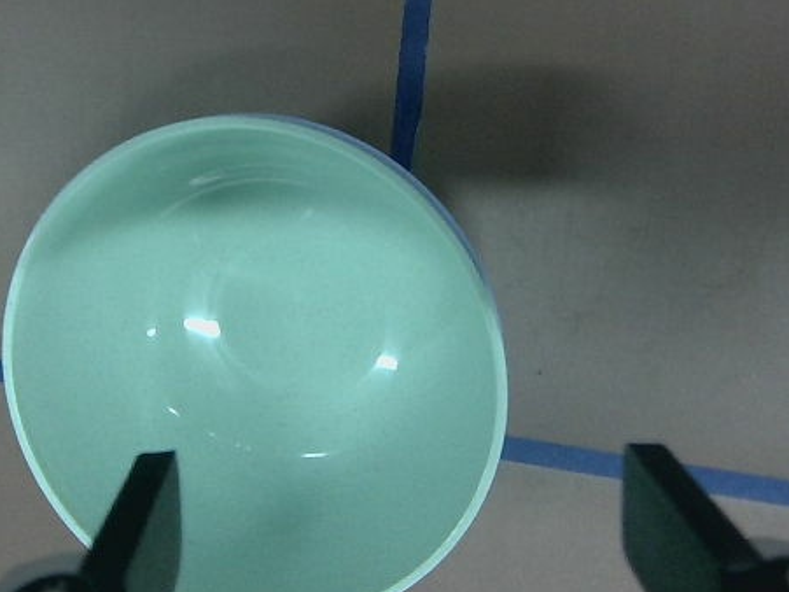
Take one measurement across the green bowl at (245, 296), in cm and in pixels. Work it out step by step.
Actual size ≈ 14.8 cm
Edge pixels: (4, 357), (502, 357)
Size in the image = 502 - 4 = 498 px
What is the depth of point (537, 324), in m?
0.303
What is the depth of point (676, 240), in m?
0.291
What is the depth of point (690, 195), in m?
0.289
